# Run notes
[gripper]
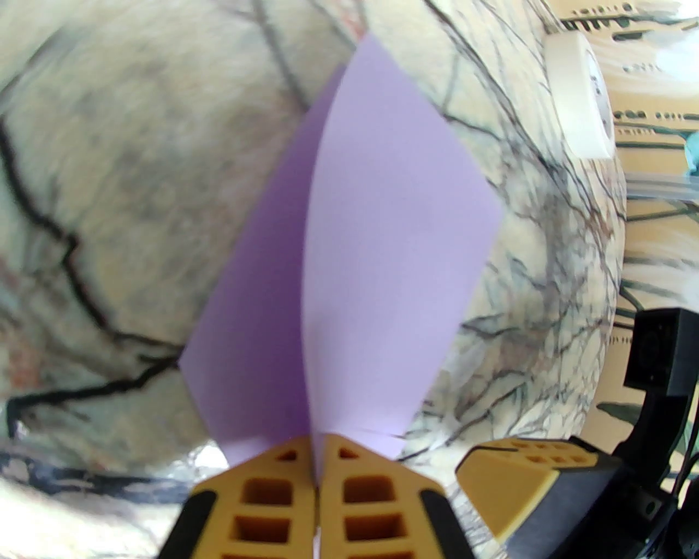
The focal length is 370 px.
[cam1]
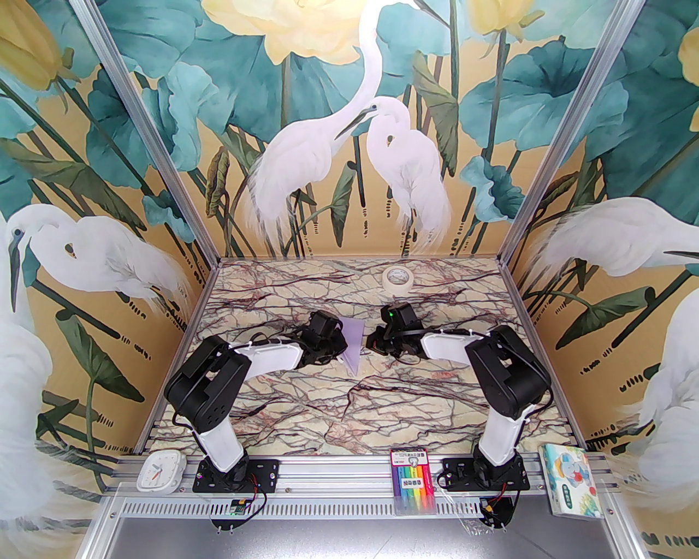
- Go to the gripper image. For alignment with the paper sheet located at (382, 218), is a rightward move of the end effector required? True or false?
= true
